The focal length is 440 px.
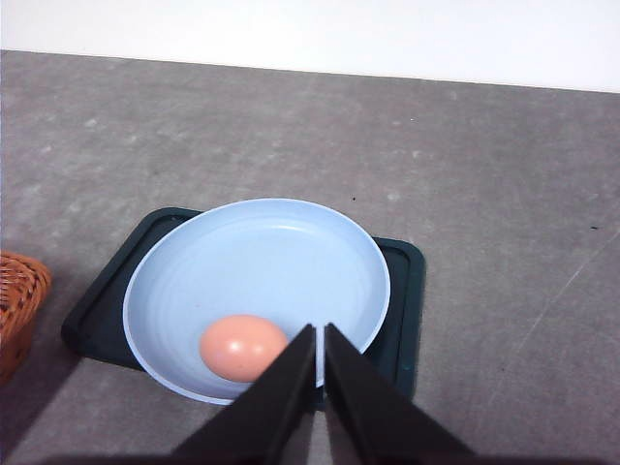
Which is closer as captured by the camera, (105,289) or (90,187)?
(105,289)

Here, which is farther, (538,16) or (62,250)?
(538,16)

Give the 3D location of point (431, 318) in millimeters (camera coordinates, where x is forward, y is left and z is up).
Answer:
(345, -89, -68)

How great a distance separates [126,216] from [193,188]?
73 mm

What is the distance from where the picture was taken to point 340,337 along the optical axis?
113 mm

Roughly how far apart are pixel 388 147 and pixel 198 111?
0.874 ft

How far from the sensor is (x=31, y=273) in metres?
0.31

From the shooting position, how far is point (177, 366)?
304 mm

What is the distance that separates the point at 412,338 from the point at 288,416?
263 millimetres

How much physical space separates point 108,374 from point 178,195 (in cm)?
20.6

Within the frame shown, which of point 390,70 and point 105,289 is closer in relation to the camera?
point 105,289

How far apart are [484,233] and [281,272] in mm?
194

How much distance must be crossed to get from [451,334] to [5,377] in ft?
1.06

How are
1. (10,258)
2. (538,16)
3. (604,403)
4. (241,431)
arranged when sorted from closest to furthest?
1. (241,431)
2. (604,403)
3. (10,258)
4. (538,16)

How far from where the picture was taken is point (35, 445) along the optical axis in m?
0.28

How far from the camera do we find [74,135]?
22.07 inches

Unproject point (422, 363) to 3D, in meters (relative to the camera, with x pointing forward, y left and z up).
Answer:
(0.317, -0.075, -0.095)

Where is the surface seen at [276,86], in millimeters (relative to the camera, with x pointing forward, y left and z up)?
(647, 62, 213)

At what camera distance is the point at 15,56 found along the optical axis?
76.0 centimetres

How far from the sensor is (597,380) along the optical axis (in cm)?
30.3

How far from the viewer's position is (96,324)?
0.34 m

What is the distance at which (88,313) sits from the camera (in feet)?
1.16

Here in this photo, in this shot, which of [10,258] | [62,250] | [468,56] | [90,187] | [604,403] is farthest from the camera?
[468,56]
